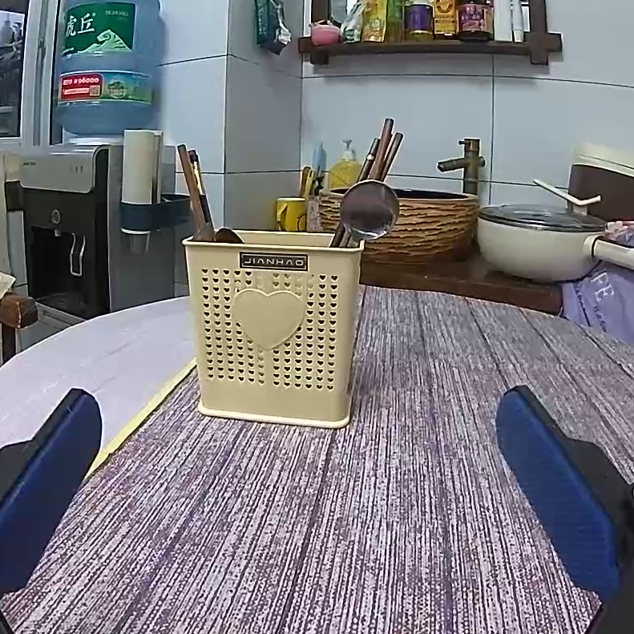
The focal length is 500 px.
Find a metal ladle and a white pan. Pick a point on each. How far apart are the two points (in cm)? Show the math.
Metal ladle: pixel (367, 210), depth ≈ 38.5 cm
White pan: pixel (545, 238), depth ≈ 83.7 cm
Difference across the image ≈ 40.7 cm
Depth difference = 83.7 - 38.5 = 45.2 cm
Total distance = sqrt(difference across the image^2 + depth difference^2) = sqrt(40.7^2 + 45.2^2) = 60.8 cm
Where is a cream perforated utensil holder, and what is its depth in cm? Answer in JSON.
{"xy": [272, 324], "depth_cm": 38.8}
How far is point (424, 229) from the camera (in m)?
1.00
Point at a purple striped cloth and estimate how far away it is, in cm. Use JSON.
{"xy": [377, 531], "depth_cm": 26.9}
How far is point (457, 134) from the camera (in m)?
1.32
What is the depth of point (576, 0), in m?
1.09
